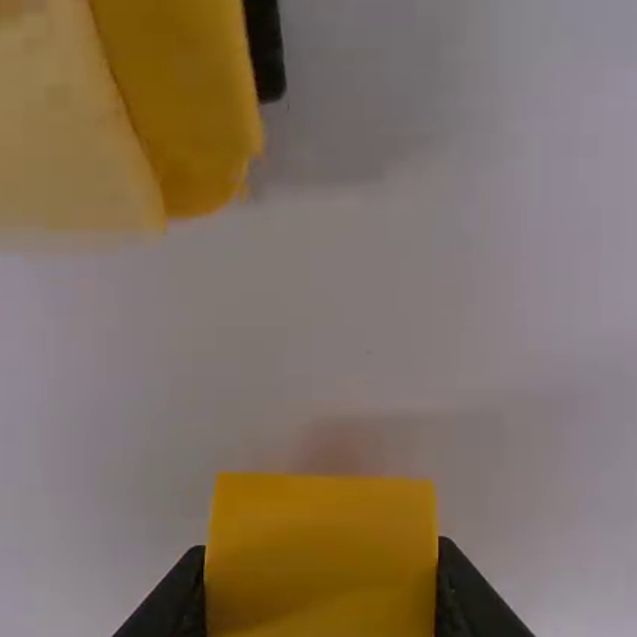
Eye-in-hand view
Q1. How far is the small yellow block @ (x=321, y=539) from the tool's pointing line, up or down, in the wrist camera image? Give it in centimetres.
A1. About 1.6 cm up.

